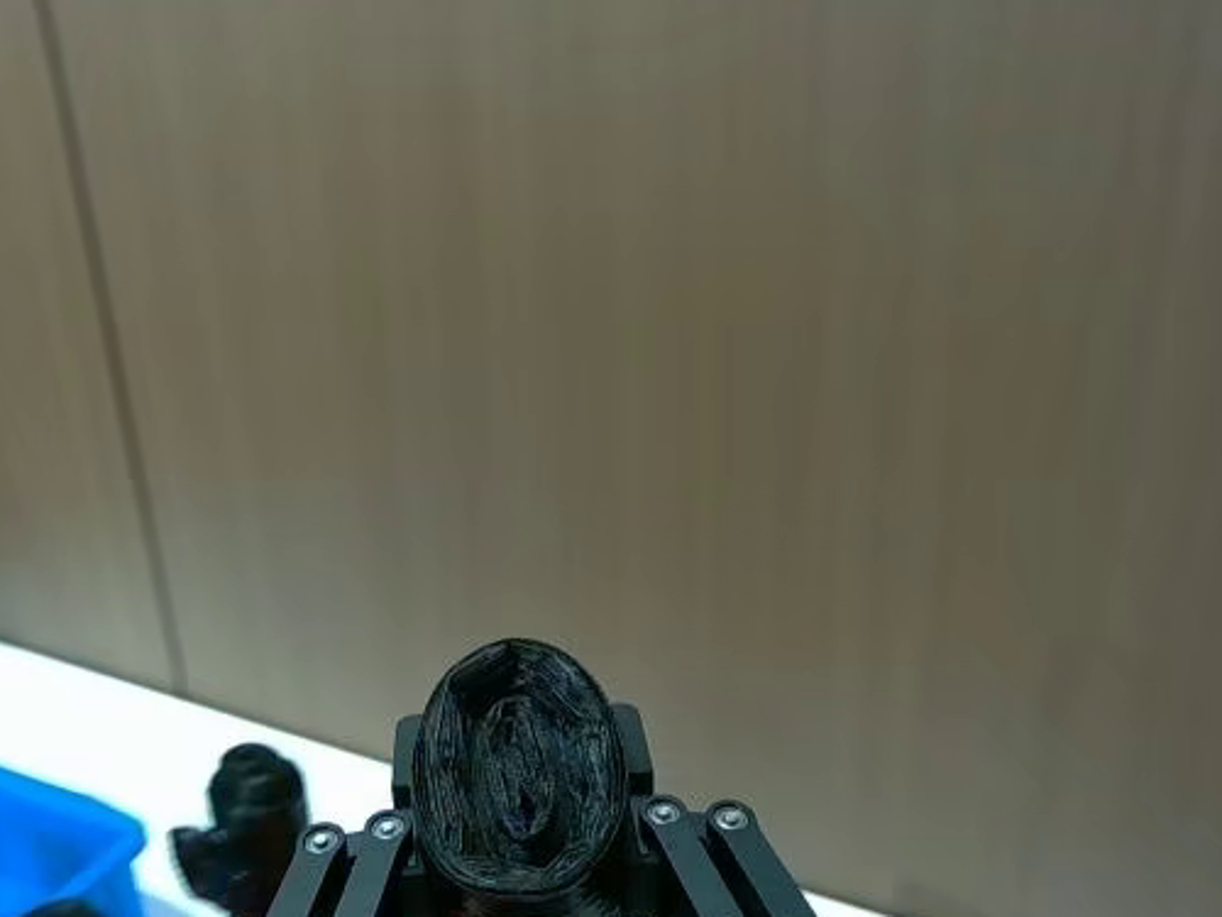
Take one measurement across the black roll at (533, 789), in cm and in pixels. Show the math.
Real size ~ 3.1 cm
Edge pixels: (413, 797), (627, 784)
Size in pixels = sqrt((627 - 413)**2 + (797 - 784)**2) = 214 px
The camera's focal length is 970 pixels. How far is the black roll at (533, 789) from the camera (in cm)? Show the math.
Distance from the camera = focal length * real size / size in pixels = 970 * 3.1 / 214 = 14.1 cm
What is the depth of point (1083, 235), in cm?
34.7
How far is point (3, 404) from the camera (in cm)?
69.1
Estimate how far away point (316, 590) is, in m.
0.599
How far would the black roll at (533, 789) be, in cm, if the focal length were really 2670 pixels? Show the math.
Distance from the camera = focal length * real size / size in pixels = 2670 * 3.1 / 214 = 38.7 cm
